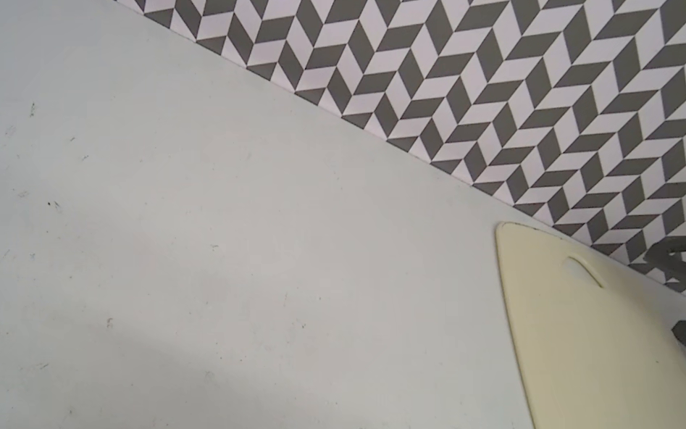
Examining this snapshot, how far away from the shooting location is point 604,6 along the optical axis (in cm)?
47.2

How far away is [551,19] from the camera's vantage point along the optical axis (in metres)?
0.477

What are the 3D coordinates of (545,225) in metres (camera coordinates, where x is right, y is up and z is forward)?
(0.208, -0.016, 0.603)

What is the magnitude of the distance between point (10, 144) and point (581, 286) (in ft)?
1.708

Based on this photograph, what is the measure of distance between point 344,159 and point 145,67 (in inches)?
7.65

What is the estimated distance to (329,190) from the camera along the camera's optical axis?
1.408 ft

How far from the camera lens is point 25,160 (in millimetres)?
266

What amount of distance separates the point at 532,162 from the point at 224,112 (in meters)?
0.312

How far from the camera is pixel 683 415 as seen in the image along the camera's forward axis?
47.4 cm

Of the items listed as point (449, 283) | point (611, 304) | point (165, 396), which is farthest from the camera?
point (611, 304)

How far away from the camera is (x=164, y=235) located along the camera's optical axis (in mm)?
289

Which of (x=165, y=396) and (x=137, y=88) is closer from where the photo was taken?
(x=165, y=396)

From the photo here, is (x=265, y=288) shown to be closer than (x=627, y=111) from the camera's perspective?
Yes

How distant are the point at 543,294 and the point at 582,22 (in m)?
0.213

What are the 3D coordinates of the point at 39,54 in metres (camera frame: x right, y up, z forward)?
(-0.228, 0.115, 0.342)

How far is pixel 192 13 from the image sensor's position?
0.458 metres

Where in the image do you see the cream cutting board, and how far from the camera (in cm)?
(621, 424), 41.1 cm

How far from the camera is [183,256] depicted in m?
0.286
